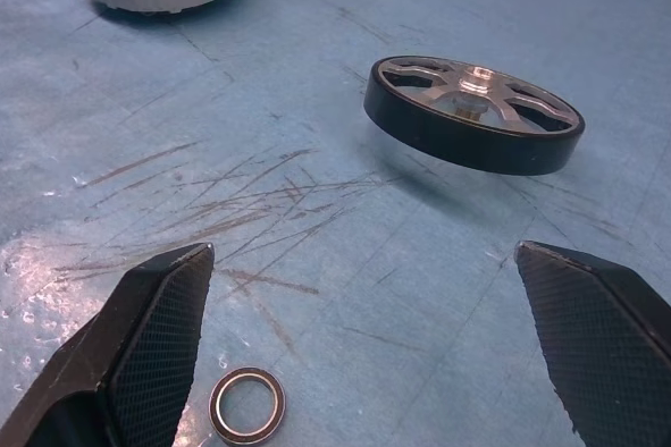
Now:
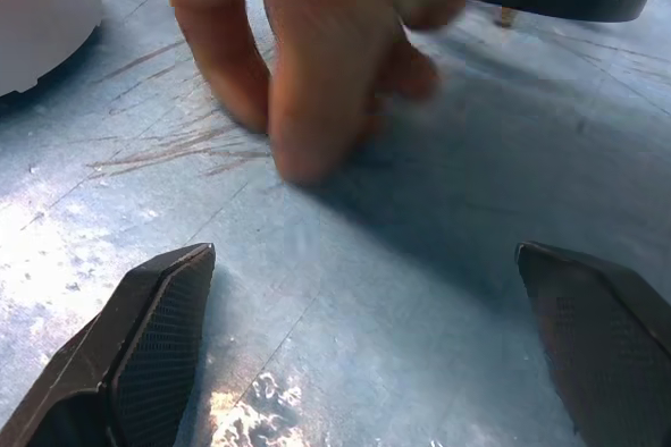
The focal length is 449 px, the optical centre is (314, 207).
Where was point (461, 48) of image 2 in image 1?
[408, 176]
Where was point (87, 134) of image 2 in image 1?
[62, 239]
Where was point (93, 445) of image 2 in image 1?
on the gripper
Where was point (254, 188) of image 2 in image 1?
hidden
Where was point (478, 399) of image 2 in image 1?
out of view
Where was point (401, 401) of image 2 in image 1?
out of view
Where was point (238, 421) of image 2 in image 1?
out of view
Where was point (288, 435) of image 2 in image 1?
out of view
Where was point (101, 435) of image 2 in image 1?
on the gripper
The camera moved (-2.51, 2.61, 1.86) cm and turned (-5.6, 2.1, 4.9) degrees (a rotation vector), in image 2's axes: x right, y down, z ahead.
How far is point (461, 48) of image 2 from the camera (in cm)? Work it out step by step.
In image 1: (408, 176)
Lens distortion: small
Corrected for the turn = (408, 176) rotated by (5.6, -2.1, -4.9) degrees = (387, 125)
Shift in y = 125 - 48 = 77 px
Pixels from centre = 125 - 207 = -82 px
Depth = (focal length × move down - pixels from centre × move ahead) / shift = (449 × 2.61 - (-82) × 1.86) / 77 = (1171.89 - (-152.52)) / 77 = 1324.41 / 77 = 17.2 cm
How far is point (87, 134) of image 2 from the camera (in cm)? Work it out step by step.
In image 1: (62, 239)
Lens distortion: small
Corrected for the turn = (62, 239) rotated by (5.6, -2.1, -4.9) degrees = (43, 218)
Shift in y = 218 - 134 = 84 px
Pixels from centre = 218 - 207 = 11 px
Depth = (focal length × move down - pixels from centre × move ahead) / shift = (449 × 2.61 - 11 × 1.86) / 84 = (1171.89 - 20.46) / 84 = 1151.43 / 84 = 13.7 cm
